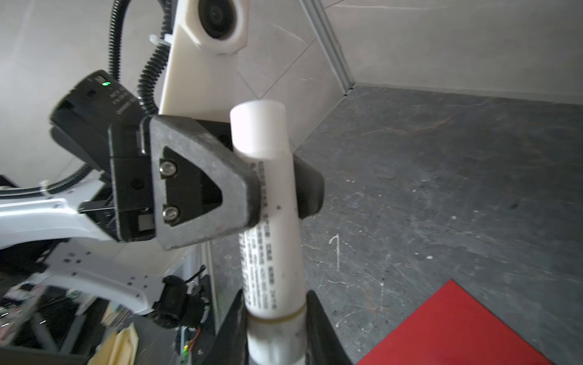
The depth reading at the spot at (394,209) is 37 cm.
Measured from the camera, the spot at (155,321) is 43 cm away.
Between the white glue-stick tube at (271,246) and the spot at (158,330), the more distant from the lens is the spot at (158,330).
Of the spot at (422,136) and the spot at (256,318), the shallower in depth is the spot at (256,318).
